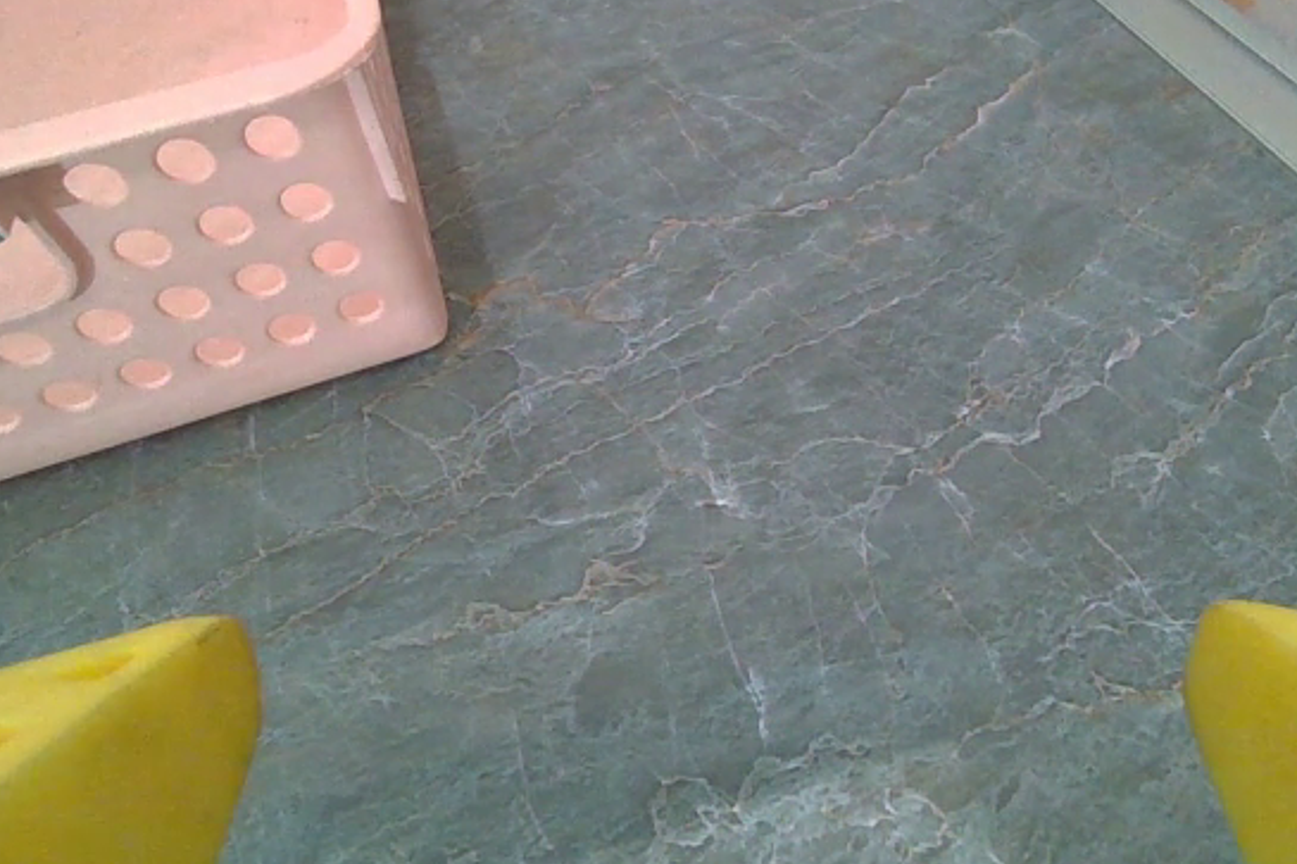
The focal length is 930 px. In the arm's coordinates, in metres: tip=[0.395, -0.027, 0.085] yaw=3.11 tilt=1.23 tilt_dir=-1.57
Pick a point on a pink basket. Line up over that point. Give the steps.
Pink basket: pixel (172, 113)
Going straight down, the gripper lands at: (753, 844)
Gap right in the image ≈ -0.085 m
Gap up in the image ≈ 0.082 m
Image right, in the arm's axes = (cos(yaw), sin(yaw)) = (cos(3.11), sin(3.11)) = (-1.000, 0.032)
Image up, in the arm's axes = (-sin(yaw), cos(yaw)) = (-0.032, -1.000)
Move = gap right × image right + gap up × image up = -0.085 × (-1.000, 0.032) + 0.082 × (-0.032, -1.000) = (0.082, -0.085) m
Target = tip + move = (0.395, -0.027) + (0.082, -0.085) = (0.477, -0.112) m
Length of the move = √(0.082² + (-0.085)²) = 0.118 m
Lined up to begin with (within 0.02 m)? 0.118 ≥ 0.02, so no
